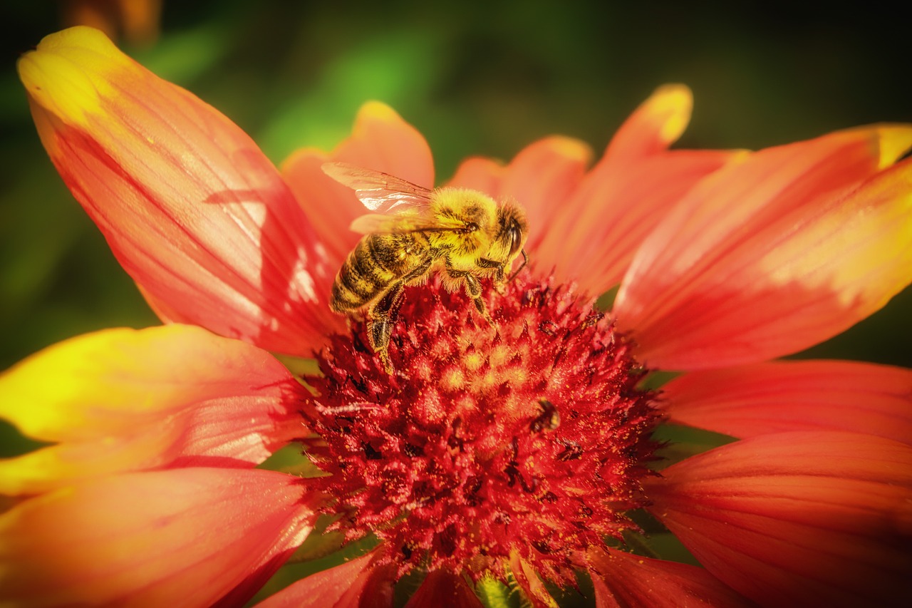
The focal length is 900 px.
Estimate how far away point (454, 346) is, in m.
0.060
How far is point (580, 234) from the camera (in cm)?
7.5
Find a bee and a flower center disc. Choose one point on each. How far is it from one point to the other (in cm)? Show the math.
Bee: at (420, 244), depth: about 6.1 cm
Flower center disc: at (485, 431), depth: about 5.6 cm
Offset across the image: about 1.3 cm
Depth offset = 6.1 - 5.6 = 0.5 cm
Straight-line distance = sqrt(offset across the image^2 + depth offset^2) = sqrt(1.3^2 + 0.5^2) = 1.4 cm
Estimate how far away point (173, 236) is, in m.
0.057
